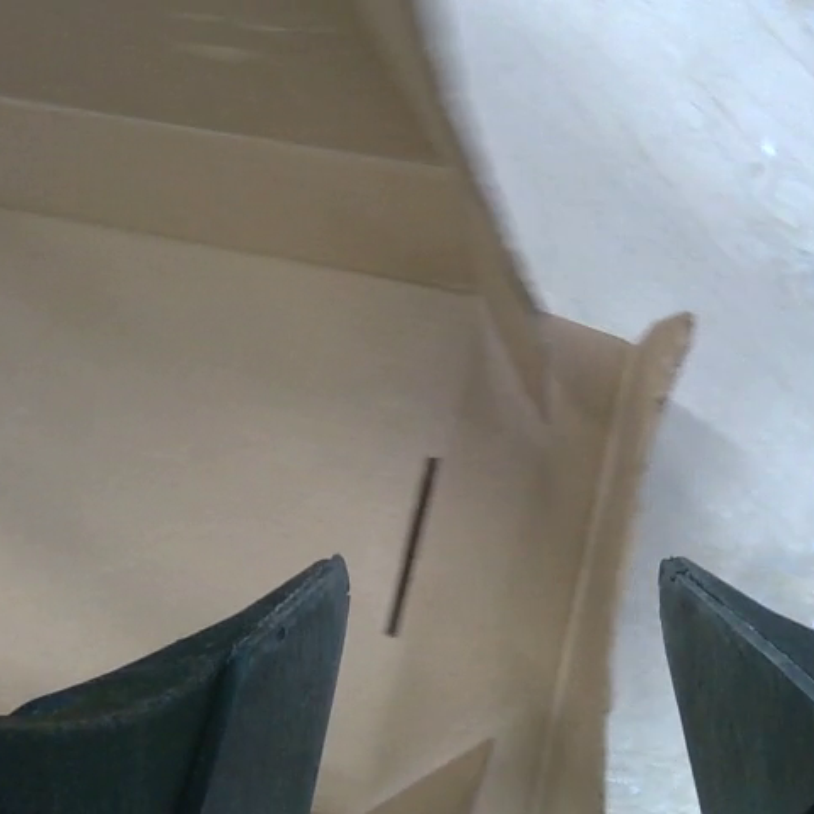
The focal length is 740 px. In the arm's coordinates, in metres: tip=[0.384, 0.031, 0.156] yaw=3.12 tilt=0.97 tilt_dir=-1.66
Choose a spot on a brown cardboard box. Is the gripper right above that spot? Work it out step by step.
Brown cardboard box: pixel (122, 411)
Going straight down, the gripper lands at: (474, 538)
Error right in the image: about -0.137 m
Error up in the image: about 0.049 m
Image right, in the arm's axes = (cos(yaw), sin(yaw)) = (cos(3.12), sin(3.12)) = (-1.000, 0.022)
Image up, in the arm's axes = (-sin(yaw), cos(yaw)) = (-0.022, -1.000)
Move = error right * image right + error up * image up = -0.137 * (-1.000, 0.022) + 0.049 * (-0.022, -1.000) = (0.136, -0.052) m
Target = tip + move = (0.384, 0.031) + (0.136, -0.052) = (0.520, -0.021) m
Distance to move = sqrt(0.136^2 + (-0.052)^2) = 0.146 m
Lined up (within 0.02 m)? 0.146 >= 0.02, so no
